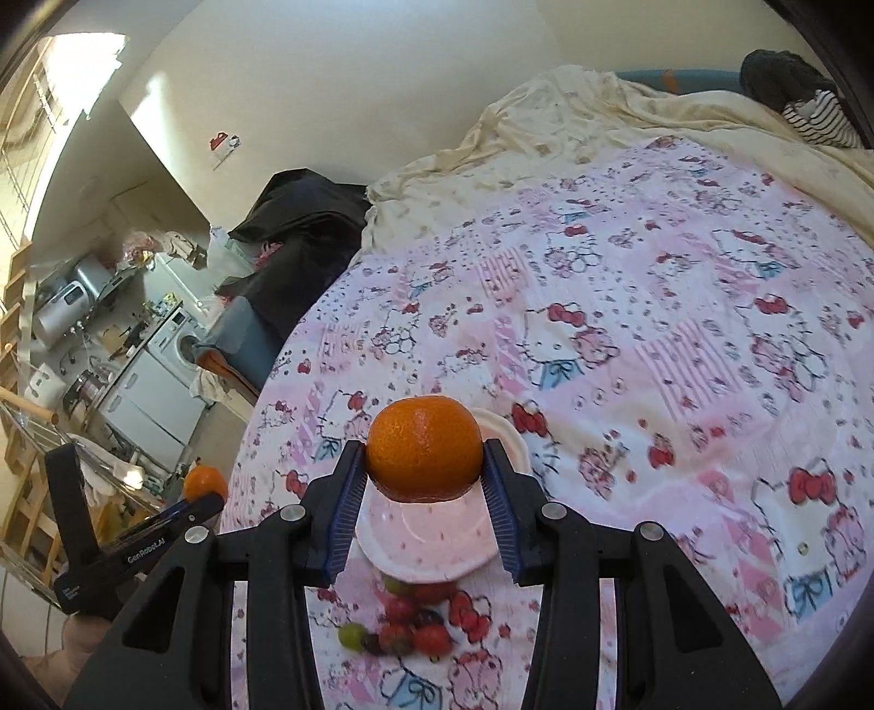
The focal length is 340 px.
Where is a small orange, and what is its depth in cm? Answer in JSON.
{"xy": [423, 442], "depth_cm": 10.5}
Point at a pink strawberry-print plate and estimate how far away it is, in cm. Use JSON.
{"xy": [420, 543], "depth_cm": 30.7}
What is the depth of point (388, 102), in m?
1.20
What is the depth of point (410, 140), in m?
1.32
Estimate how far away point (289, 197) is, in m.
1.15
